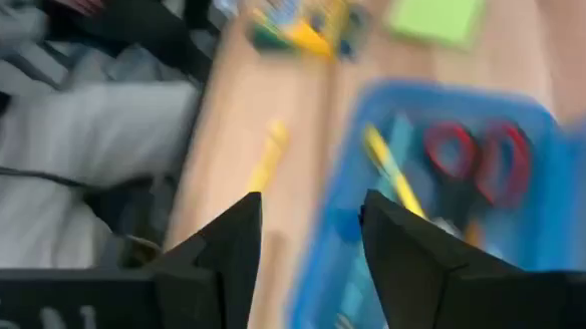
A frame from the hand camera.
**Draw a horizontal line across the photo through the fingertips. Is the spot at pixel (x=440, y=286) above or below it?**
Below

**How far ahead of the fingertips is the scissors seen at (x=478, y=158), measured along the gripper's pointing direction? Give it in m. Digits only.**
0.13

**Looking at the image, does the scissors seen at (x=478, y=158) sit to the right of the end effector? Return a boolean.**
True

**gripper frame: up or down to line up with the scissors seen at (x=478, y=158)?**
down

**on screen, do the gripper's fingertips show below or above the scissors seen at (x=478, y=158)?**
Below

